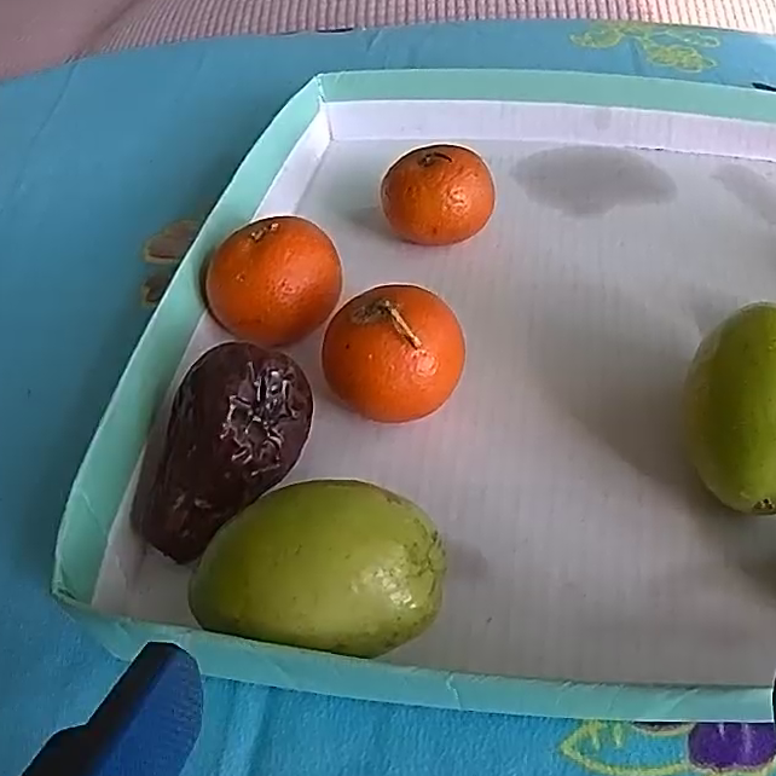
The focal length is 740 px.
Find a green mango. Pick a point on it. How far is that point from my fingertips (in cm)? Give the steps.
Where the fingertips would meet: pixel (488, 650), depth ~ 12.9 cm
Green mango: pixel (318, 567), depth ~ 13.4 cm
Ahead = object depth - fingertip depth = 13.4 - 12.9 = 0.5 cm
Right of the fingertips ~ -3.1 cm
Down from the fingertips ~ -1.4 cm
Total distance = sqrt(ahead**2 + right**2 + down**2) = sqrt(0.5**2 + (-3.1)**2 + (-1.4)**2) = 3.4 cm
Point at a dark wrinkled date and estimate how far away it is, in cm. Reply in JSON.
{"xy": [227, 444], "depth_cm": 16.6}
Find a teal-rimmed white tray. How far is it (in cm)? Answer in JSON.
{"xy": [149, 413], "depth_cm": 17.9}
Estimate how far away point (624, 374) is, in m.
0.204
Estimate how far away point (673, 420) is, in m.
0.194
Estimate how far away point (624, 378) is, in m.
0.203
